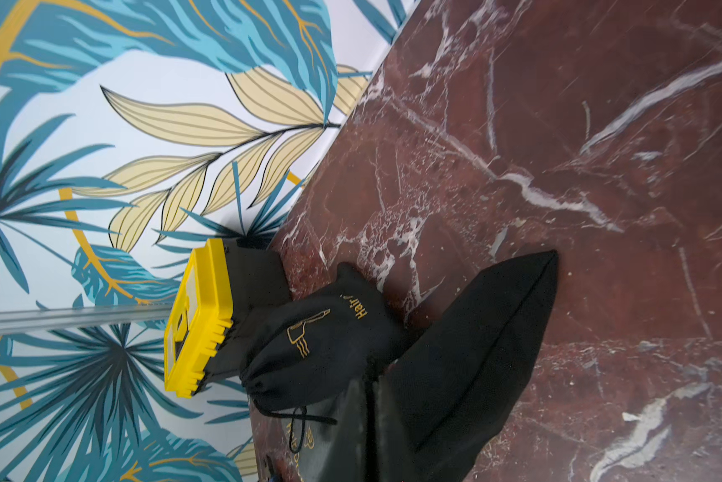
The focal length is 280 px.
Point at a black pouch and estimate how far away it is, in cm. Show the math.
Location: (321, 336)
Opposite edges: (248, 394), (384, 301)
Size in pixels = √((384 − 248)² + (394 − 301)²) = 165 px
Real size ≈ 20.4 cm
Depth = focal length × real size / size in pixels = 280 × 20.4 / 165 = 34.6 cm
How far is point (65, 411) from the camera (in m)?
0.598
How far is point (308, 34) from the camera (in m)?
0.438
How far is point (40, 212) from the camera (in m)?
0.487
